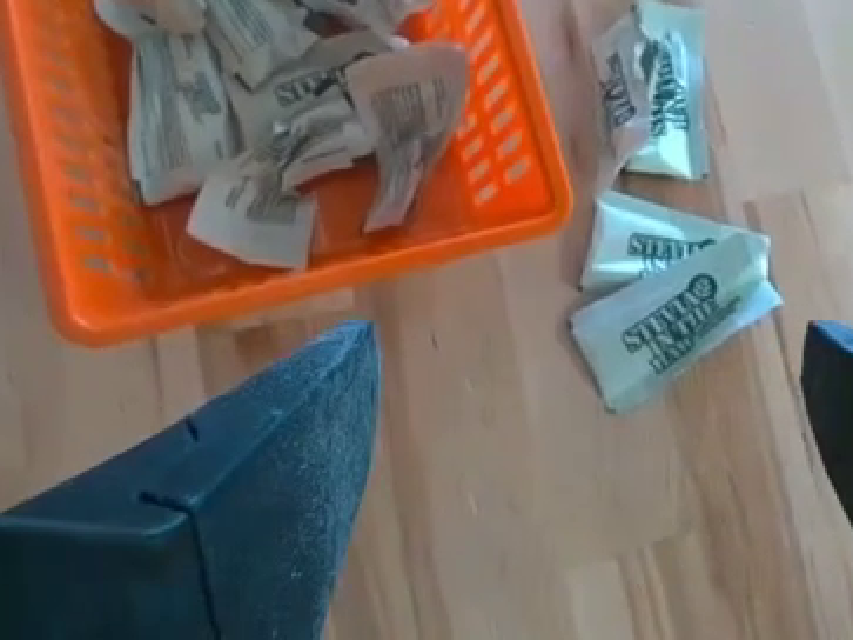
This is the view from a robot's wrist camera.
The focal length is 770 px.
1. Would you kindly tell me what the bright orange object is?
It is a plastic basket with slotted sides.
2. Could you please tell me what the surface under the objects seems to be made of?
Light-coloured wood.
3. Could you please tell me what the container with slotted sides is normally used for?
It is normally used for holding and organising small items.
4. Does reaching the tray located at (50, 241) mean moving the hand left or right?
left
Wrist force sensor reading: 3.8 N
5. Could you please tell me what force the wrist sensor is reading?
The wrist force sensor is reading 3.8 N.
